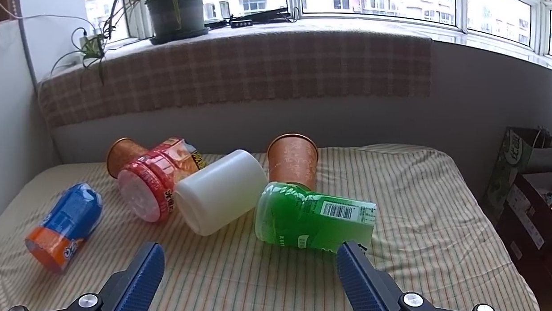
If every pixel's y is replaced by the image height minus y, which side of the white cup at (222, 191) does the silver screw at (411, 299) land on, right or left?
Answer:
right
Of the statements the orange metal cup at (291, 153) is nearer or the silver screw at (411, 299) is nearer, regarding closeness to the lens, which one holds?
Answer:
the silver screw is nearer
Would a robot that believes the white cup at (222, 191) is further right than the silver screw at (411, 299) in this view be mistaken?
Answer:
yes
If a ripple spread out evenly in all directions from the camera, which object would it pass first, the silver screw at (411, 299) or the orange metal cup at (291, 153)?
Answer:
the silver screw
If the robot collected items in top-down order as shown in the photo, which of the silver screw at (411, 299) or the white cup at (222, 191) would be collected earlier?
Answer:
the white cup
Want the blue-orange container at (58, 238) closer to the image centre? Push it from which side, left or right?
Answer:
left
